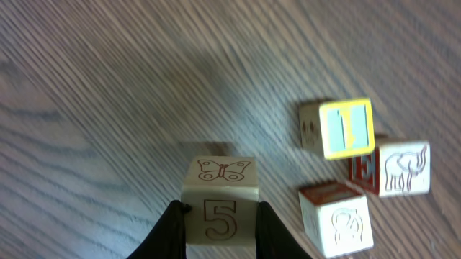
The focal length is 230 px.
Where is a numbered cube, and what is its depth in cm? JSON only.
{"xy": [220, 193], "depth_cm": 8.6}
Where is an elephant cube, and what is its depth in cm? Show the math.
Location: (390, 172)
Endpoints: (389, 139), (389, 196)
Size in pixels = 196 - 139 = 57 px
Physical size ≈ 3.2 cm
Distance = focal length × physical size / size in pixels = 230 × 3.2 / 57 = 12.9 cm
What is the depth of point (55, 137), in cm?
14.2
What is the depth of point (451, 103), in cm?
16.1
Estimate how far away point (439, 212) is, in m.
0.166
